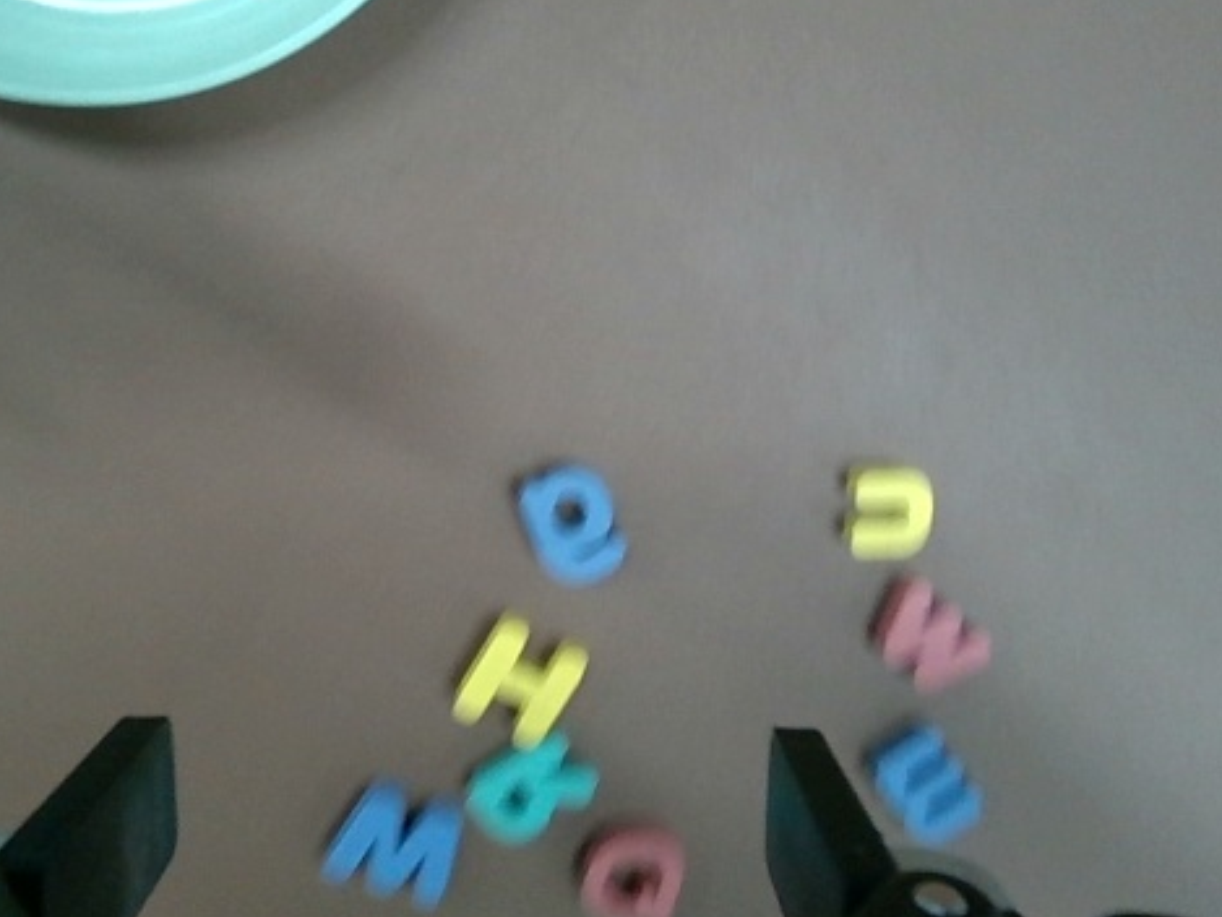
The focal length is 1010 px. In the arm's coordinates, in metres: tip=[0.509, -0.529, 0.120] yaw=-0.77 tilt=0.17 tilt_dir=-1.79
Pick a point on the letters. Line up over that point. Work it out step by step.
Letters: at (545, 691)
Where the gripper would land: (458, 507)
Gap right in the image ≈ 0.022 m
Gap up in the image ≈ -0.056 m
Image right, in the arm's axes = (cos(yaw), sin(yaw)) = (cos(-0.77), sin(-0.77)) = (0.718, -0.696)
Image up, in the arm's axes = (-sin(yaw), cos(yaw)) = (0.696, 0.718)
Move = gap right × image right + gap up × image up = 0.022 × (0.718, -0.696) + (-0.056) × (0.696, 0.718) = (-0.023, -0.056) m
Target = tip + move = (0.509, -0.529) + (-0.023, -0.056) = (0.486, -0.585) m
Distance to move = √((-0.023)² + (-0.056)²) = 0.061 m
Lined up already (within 0.02 m)? 0.061 ≥ 0.02, so no
